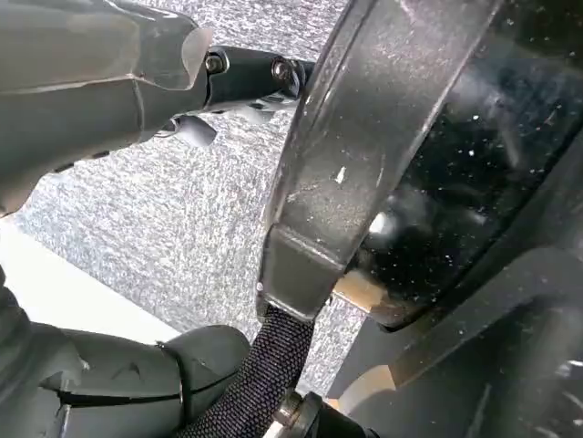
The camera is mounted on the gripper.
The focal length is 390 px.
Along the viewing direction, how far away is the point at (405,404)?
Close to 8.6 cm.

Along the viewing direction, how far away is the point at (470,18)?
Close to 7.0 cm.

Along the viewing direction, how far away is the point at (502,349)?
Close to 6.3 cm.

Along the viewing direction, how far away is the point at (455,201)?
Close to 8.0 cm.

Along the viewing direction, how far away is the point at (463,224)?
Close to 8.1 cm.

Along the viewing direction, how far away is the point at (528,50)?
Close to 7.1 cm.

